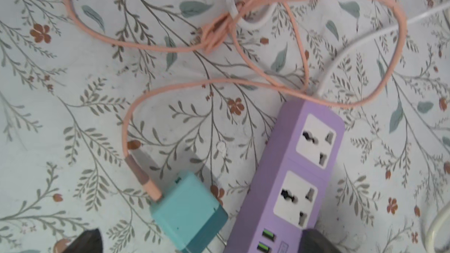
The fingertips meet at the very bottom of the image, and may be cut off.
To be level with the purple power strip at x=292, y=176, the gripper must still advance 8.4cm.
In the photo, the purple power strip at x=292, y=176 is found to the right of the gripper.
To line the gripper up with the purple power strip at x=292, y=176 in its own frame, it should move 6.6cm right and 4.7cm down.
